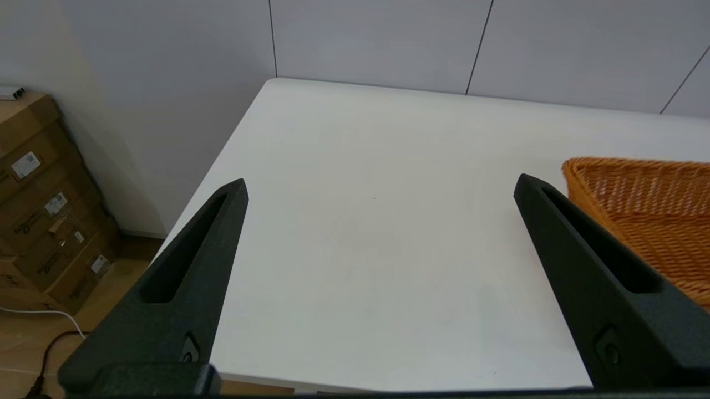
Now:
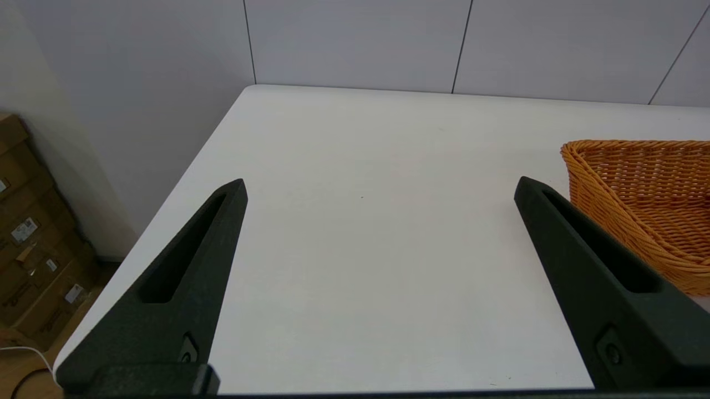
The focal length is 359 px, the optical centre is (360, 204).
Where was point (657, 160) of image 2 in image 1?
[654, 179]
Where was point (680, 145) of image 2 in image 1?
[678, 166]
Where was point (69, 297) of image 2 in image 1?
[94, 267]
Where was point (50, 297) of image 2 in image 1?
[77, 266]
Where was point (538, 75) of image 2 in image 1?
[552, 80]
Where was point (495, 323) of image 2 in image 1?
[486, 323]
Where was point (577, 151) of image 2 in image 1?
[577, 167]
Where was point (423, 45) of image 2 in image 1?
[440, 46]
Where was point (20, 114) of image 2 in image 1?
[53, 95]
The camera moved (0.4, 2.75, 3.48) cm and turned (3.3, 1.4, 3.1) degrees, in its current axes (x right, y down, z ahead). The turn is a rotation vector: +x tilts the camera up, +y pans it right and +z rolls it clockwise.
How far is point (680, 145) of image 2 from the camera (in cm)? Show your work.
In image 1: (678, 166)
Lens distortion: small
Without the rotation = (678, 166) rotated by (-3.3, -1.4, -3.1) degrees = (659, 171)
Disparity in y = 171 - 145 = 26 px
Pixels from centre = 171 - 204 = -33 px
Depth = (focal length * move down - pixels from centre * move ahead) / disparity = (359 * 2.75 - (-33) * 3.48) / 26 = (987.25 - (-114.84)) / 26 = 1102.09 / 26 = 42.4 cm
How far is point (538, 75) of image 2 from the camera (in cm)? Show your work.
In image 1: (552, 80)
Lens distortion: small
Without the rotation = (552, 80) rotated by (-3.3, -1.4, -3.1) degrees = (531, 94)
Disparity in y = 94 - 75 = 19 px
Pixels from centre = 94 - 204 = -110 px
Depth = (focal length * move down - pixels from centre * move ahead) / disparity = (359 * 2.75 - (-110) * 3.48) / 19 = (987.25 - (-382.8)) / 19 = 1370.05 / 19 = 72.1 cm
